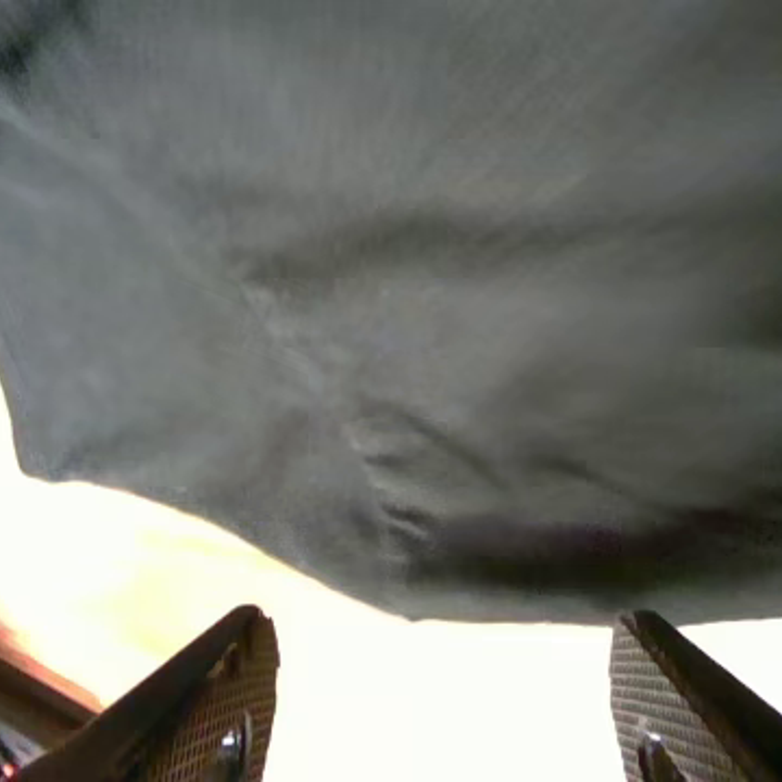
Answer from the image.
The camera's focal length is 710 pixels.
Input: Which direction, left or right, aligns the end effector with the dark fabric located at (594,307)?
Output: Right.
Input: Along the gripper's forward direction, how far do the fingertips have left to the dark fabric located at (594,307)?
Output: 2.2 in.
